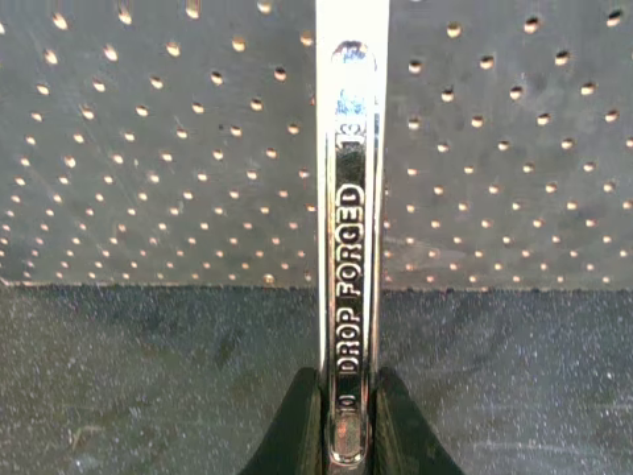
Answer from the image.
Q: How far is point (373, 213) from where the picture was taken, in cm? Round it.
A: 8
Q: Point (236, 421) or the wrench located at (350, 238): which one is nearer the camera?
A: wrench located at (350, 238)
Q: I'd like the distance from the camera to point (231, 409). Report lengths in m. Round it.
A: 0.25
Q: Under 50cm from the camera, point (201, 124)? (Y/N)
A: Y
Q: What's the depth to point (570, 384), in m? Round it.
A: 0.23
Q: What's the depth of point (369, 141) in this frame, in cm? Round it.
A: 7
